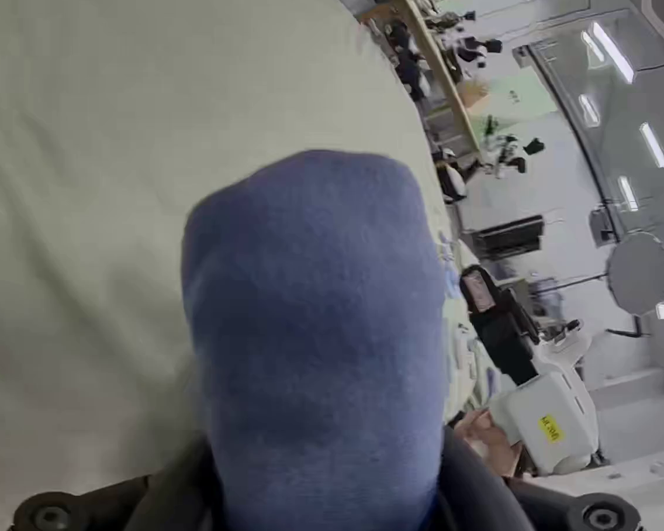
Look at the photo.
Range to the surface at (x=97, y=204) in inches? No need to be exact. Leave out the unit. 7
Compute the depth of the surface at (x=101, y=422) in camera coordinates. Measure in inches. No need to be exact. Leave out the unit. 6
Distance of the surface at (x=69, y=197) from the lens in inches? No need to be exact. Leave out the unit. 6
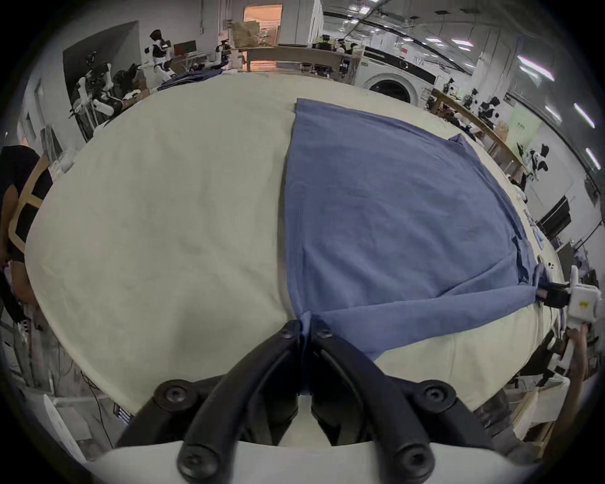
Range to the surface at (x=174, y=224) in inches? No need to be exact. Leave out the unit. 6
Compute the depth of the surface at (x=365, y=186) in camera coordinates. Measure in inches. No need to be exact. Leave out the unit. 8
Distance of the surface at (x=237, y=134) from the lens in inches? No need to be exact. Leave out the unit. 9
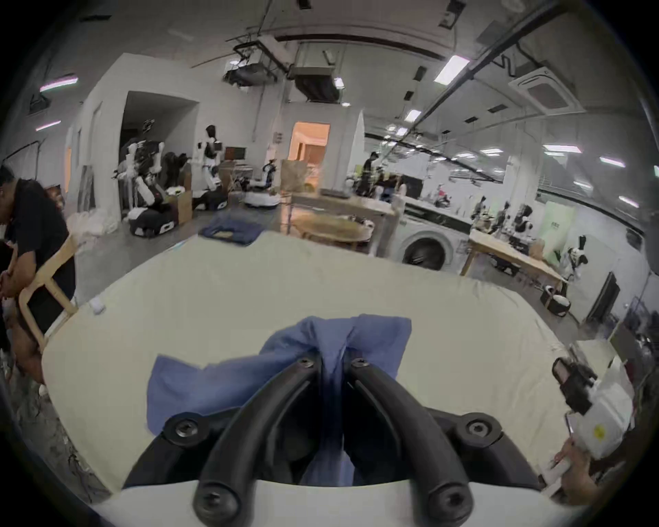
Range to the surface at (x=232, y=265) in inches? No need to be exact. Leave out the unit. 25
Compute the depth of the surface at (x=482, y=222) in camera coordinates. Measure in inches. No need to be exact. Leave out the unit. 200
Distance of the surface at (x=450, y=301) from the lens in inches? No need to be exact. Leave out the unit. 28
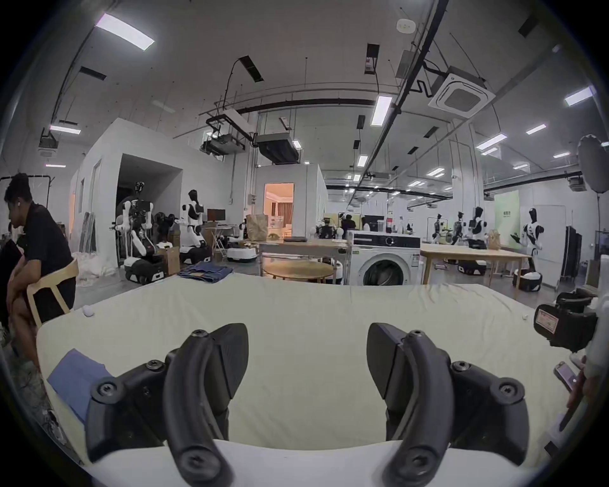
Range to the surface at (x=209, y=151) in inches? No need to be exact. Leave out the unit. 200
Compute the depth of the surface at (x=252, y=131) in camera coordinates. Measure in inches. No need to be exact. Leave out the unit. 168
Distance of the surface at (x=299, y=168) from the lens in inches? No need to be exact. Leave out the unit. 246
